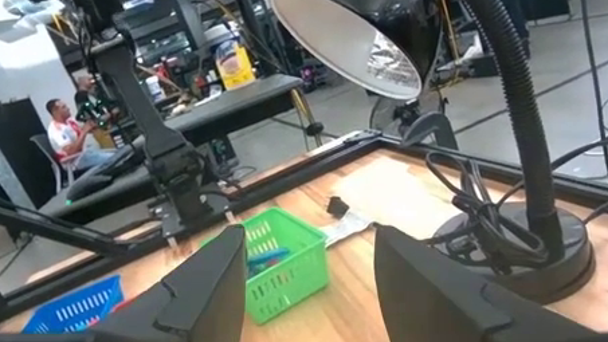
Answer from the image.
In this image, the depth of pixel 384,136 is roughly 84 centimetres.
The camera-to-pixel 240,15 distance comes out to 142 centimetres.
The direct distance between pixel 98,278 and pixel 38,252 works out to 406 centimetres.
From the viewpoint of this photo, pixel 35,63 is 521 centimetres away.
